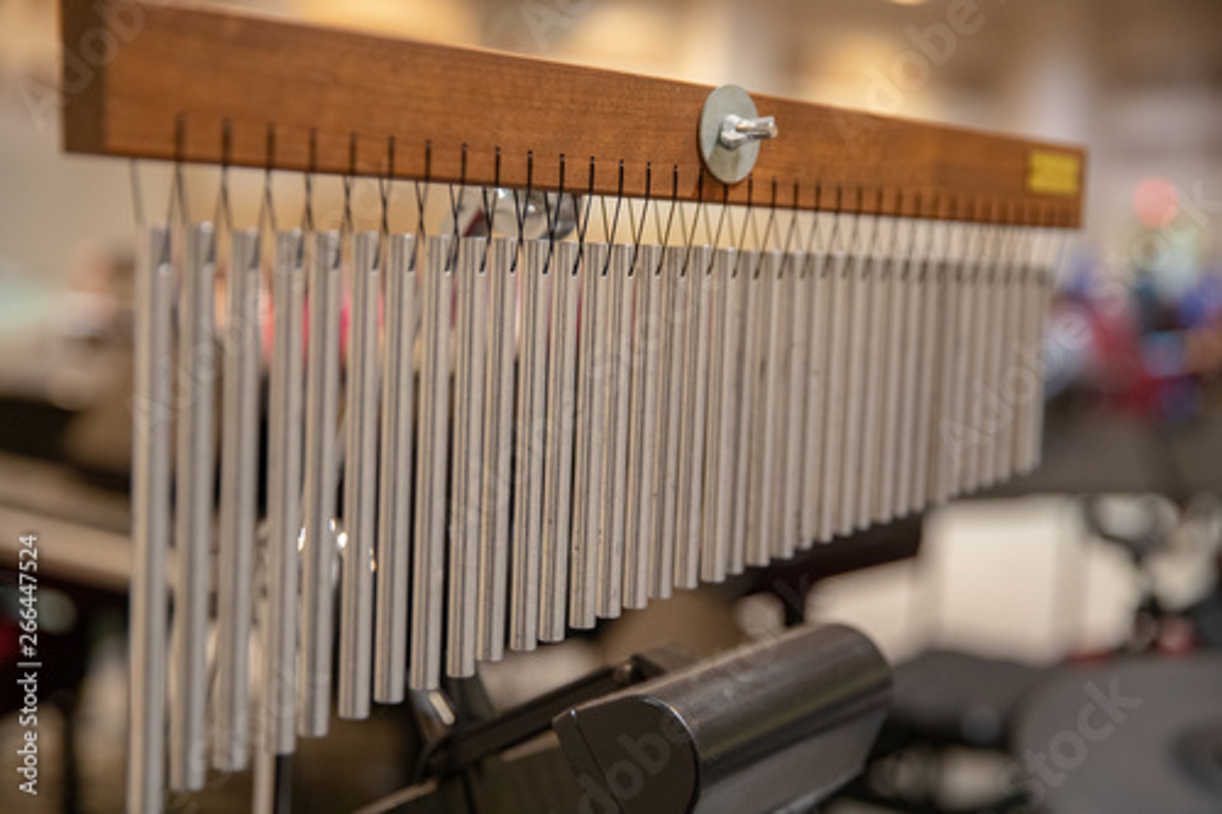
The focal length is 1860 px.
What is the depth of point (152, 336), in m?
0.616
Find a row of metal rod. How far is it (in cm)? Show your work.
Pixel: (526, 446)
Endpoints: (138, 541), (1039, 328)
Size in the image = √((1039 − 138)² + (541 − 328)²) = 926 px
Real size ≈ 36.0 cm
Distance from the camera = focal length × real size / size in the image = 1860 × 36.0 / 926 = 72.3 cm
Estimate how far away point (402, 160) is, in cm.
66.7
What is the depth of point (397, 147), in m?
0.665
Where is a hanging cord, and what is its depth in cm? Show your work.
Pixel: (458, 206)
Endpoints: (450, 267), (463, 143)
Size in the image = √((463 − 450)² + (267 − 143)²) = 125 px
Real size ≈ 4.7 cm
Distance from the camera = focal length × real size / size in the image = 1860 × 4.7 / 125 = 69.9 cm
